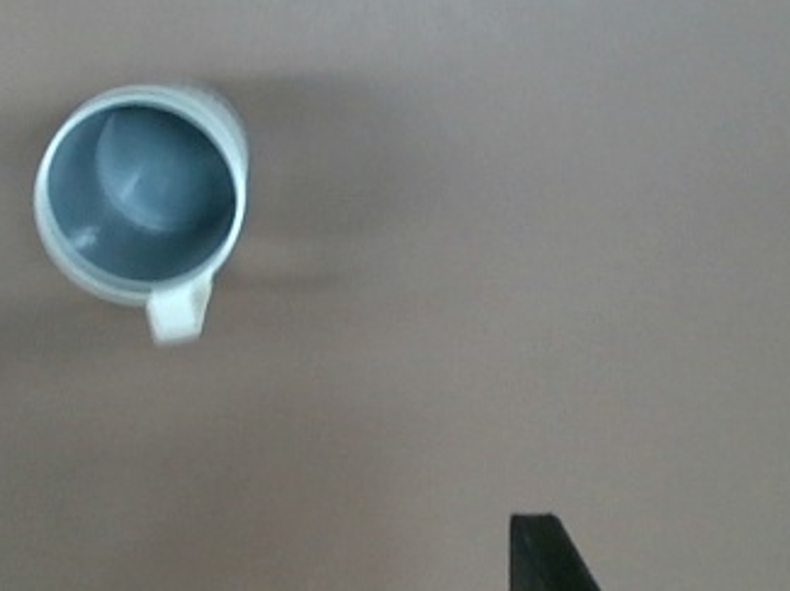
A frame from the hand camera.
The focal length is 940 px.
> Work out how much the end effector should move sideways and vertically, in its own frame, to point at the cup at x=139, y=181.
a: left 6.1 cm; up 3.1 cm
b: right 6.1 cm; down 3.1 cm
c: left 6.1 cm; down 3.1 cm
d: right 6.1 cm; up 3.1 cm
a
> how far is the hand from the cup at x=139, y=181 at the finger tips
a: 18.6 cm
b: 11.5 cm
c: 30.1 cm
c
